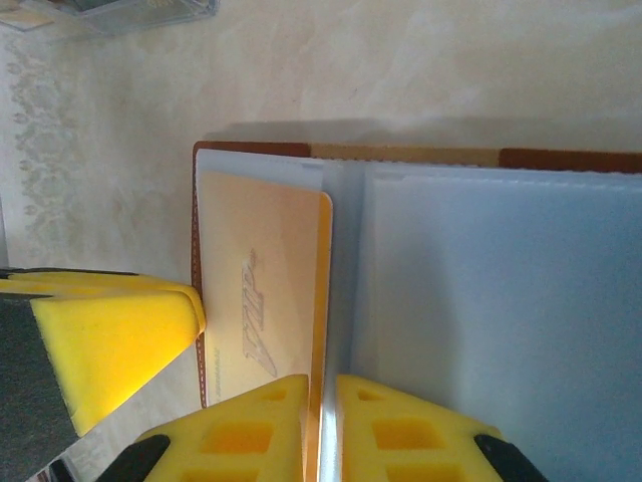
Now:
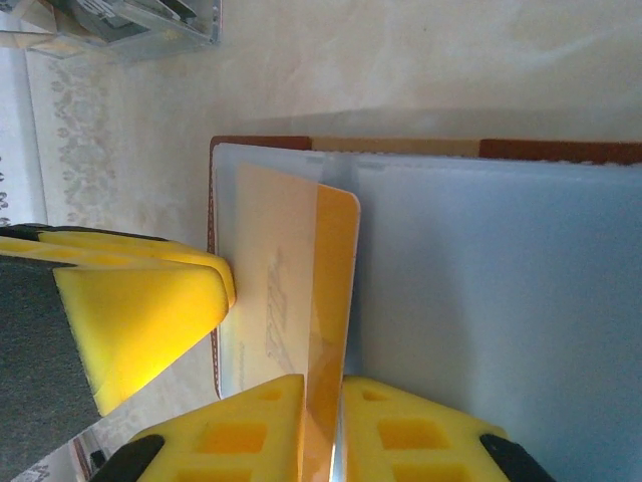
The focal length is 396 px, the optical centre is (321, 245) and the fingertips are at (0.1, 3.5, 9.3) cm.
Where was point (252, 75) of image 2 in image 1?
[256, 47]
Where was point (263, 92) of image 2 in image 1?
[268, 68]
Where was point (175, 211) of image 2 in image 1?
[156, 199]
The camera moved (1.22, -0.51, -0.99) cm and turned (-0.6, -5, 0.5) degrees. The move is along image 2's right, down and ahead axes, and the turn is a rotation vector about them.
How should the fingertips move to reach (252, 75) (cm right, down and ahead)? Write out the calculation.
In image 1: (256, 47)
Lens distortion: small
Without the rotation = (256, 47) rotated by (0.6, 5, -0.5) degrees = (289, 44)
Parallax in x = 289 - 252 = 37 px
Pixels from centre = 289 - 321 = -32 px
Depth = (focal length * move right - pixels from centre * move ahead) / parallax = (396 * 1.22 - (-32) * (-0.99)) / 37 = (483.12 - 31.68) / 37 = 451.44 / 37 = 12.2 cm
Right of the camera = (x - centre x) * depth / focal length = (252 - 321) * 12.2 / 396 = -2.1 cm
Down from the camera = (y - centre y) * depth / focal length = (75 - 245) * 12.2 / 396 = -5.2 cm
Offset = (right, down, depth) - fingertips = (-2.1, -5.2, 12.2) - (0.1, 3.5, 9.3) = (-2.2, -8.7, 2.9) cm
Between the fingers? no
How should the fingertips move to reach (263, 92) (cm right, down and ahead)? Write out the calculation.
In image 1: (268, 68)
Lens distortion: small
Without the rotation = (268, 68) rotated by (0.6, 5, -0.5) degrees = (301, 65)
Parallax in x = 301 - 263 = 38 px
Pixels from centre = 301 - 321 = -20 px
Depth = (focal length * move right - pixels from centre * move ahead) / parallax = (396 * 1.22 - (-20) * (-0.99)) / 38 = (483.12 - 19.8) / 38 = 463.32 / 38 = 12.2 cm
Right of the camera = (x - centre x) * depth / focal length = (263 - 321) * 12.2 / 396 = -1.8 cm
Down from the camera = (y - centre y) * depth / focal length = (92 - 245) * 12.2 / 396 = -4.7 cm
Offset = (right, down, depth) - fingertips = (-1.8, -4.7, 12.2) - (0.1, 3.5, 9.3) = (-1.9, -8.2, 2.9) cm
Between the fingers? no
